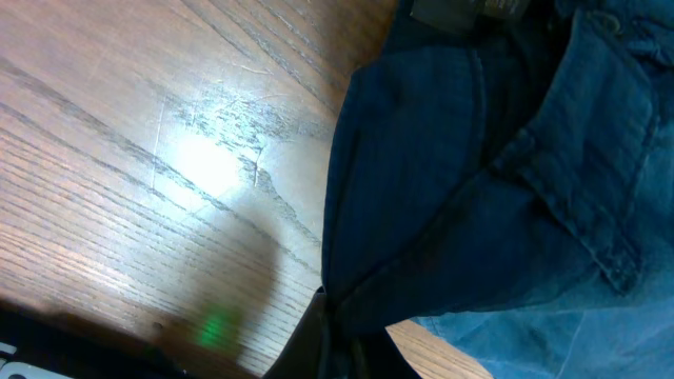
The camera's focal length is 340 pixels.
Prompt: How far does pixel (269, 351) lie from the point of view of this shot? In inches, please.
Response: 9.2 inches, roughly.

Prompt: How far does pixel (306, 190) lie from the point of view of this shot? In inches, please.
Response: 7.5 inches, roughly.

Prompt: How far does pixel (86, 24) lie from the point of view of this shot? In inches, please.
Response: 5.9 inches, roughly.

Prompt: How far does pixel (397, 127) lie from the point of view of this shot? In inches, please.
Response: 5.7 inches, roughly.

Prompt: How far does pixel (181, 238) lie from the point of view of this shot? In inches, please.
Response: 7.7 inches, roughly.

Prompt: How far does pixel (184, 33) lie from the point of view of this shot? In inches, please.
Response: 6.1 inches, roughly.

